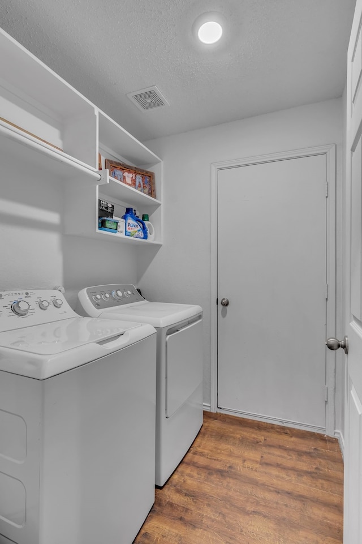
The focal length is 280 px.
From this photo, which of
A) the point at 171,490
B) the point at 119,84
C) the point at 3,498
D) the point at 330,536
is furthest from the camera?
the point at 119,84

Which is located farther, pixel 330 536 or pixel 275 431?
pixel 275 431

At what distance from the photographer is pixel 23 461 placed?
32.7 inches

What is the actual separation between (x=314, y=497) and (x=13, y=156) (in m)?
2.37

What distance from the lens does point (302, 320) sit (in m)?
2.07

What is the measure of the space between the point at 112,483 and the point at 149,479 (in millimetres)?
341

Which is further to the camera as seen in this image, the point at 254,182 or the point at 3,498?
the point at 254,182

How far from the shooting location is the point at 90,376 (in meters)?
0.95

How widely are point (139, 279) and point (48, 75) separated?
165cm

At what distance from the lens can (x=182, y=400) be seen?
1.72 metres

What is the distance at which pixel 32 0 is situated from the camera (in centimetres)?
125

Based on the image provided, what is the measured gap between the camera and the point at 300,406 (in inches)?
81.5

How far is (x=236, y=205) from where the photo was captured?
227cm

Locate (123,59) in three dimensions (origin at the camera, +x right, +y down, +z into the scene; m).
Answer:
(-0.33, -1.22, 1.60)

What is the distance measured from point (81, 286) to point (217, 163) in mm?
1469

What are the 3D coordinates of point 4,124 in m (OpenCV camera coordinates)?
(-0.71, -0.59, 1.12)

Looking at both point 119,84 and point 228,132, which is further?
point 228,132

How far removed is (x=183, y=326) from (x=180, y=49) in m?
1.60

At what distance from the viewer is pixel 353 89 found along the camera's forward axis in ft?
3.01

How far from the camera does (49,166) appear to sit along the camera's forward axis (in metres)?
1.57

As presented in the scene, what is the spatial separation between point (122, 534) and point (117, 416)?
49 cm

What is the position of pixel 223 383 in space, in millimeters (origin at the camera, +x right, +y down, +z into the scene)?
(348, 921, 2303)

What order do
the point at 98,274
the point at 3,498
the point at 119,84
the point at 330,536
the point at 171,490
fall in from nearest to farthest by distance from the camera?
1. the point at 3,498
2. the point at 330,536
3. the point at 171,490
4. the point at 119,84
5. the point at 98,274
